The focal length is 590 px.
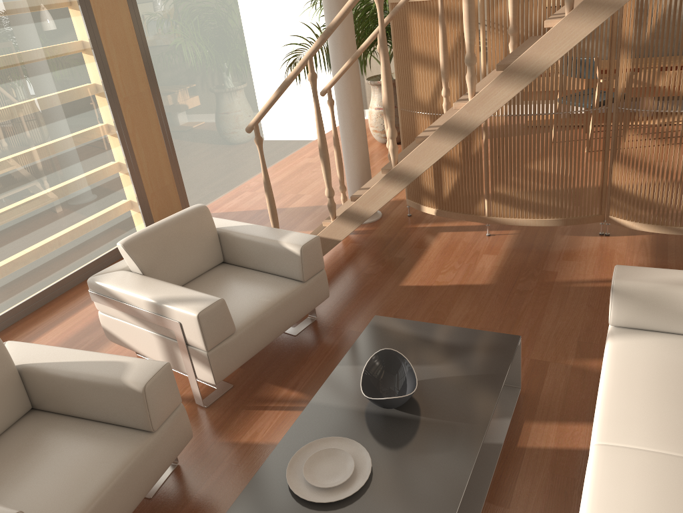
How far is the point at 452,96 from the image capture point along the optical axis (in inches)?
156

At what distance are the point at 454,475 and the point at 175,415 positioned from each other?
1.10 m

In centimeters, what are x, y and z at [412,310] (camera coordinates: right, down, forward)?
(42, 32, 346)

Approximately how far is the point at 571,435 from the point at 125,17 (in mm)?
4279

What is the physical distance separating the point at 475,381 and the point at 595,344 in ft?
3.11

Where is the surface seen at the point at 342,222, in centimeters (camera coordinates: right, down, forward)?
(1, -19, 339)

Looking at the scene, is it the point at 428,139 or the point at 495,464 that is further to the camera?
the point at 428,139

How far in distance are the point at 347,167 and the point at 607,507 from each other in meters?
3.36

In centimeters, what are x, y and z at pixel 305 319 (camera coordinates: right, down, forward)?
(-21, 38, 352)

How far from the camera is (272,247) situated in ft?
10.5

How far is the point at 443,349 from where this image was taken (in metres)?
2.58

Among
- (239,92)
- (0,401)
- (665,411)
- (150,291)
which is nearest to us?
(665,411)

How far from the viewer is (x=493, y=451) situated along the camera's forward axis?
7.85 feet

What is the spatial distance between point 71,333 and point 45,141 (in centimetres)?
136

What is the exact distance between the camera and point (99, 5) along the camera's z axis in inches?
172

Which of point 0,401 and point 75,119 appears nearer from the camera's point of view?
point 0,401

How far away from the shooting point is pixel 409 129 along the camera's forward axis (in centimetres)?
435

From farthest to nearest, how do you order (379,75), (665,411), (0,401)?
(379,75), (0,401), (665,411)

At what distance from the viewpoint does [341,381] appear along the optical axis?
8.11 feet

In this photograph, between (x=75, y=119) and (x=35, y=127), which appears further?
(x=75, y=119)

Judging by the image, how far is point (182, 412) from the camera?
237 centimetres

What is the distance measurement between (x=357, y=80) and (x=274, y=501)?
3196mm

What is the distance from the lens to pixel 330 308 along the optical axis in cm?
361
